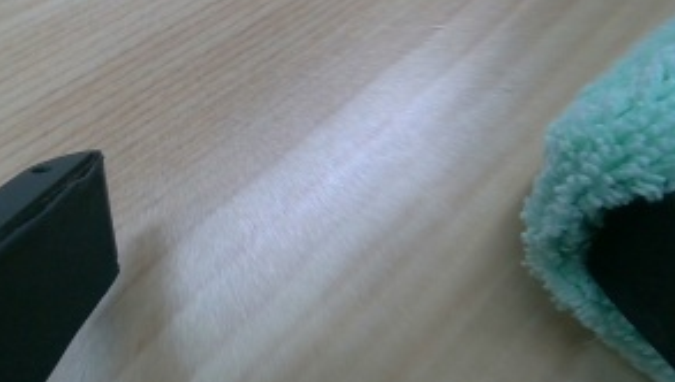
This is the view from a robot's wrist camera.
**Question:** I want to know how far the point at (402, 205) is from the camera. Answer in mm. Number only.
**Answer:** 116

**Question:** Which is the far one, the point at (404, 67) or the point at (524, 357)?
**Answer:** point at (404, 67)

**Question:** Which is the closer of the two, the point at (505, 72) or the point at (537, 369)?
**Answer:** point at (537, 369)

